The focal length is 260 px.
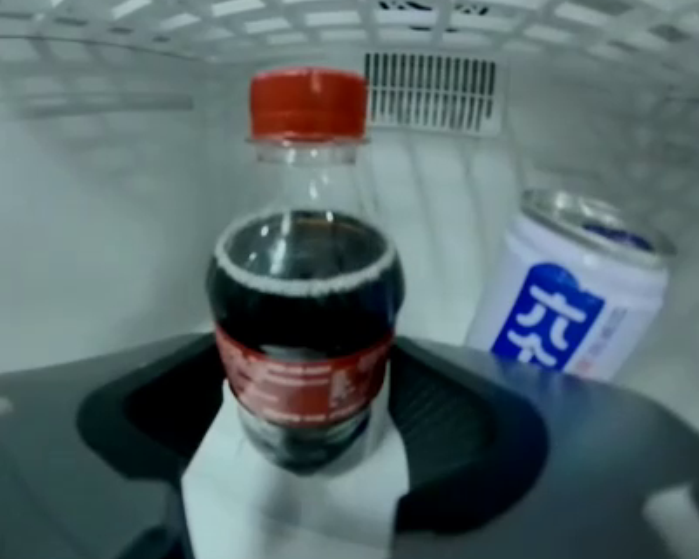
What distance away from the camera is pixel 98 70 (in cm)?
7.1

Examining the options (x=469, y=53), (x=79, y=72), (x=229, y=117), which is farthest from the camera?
(x=229, y=117)

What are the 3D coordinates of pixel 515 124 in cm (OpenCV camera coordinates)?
(11.1, -9.2, 13.9)

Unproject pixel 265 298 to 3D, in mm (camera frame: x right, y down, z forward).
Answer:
(-19, 5, 60)

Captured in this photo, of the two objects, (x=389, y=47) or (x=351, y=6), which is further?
(x=389, y=47)

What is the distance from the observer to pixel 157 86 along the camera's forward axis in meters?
0.110

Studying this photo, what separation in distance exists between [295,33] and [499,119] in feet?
0.446

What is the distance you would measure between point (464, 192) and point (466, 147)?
0.100ft

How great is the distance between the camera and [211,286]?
0.219 ft

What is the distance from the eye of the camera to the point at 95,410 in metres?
0.038

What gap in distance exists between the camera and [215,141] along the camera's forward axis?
0.172m

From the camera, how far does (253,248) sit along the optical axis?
64 millimetres

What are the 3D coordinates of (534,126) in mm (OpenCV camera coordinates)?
(124, -90, 136)

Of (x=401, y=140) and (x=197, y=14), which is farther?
(x=401, y=140)

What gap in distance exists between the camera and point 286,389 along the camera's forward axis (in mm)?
71

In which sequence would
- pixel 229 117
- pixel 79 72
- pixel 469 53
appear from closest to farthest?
pixel 79 72 < pixel 469 53 < pixel 229 117

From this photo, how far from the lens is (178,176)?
0.155 m

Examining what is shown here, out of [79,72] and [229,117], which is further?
[229,117]

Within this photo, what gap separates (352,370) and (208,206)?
0.189 metres

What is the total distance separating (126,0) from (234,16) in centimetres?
4.8

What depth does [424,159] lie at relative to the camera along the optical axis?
0.162 meters

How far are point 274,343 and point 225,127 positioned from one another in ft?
0.611

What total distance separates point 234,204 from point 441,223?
0.167 meters
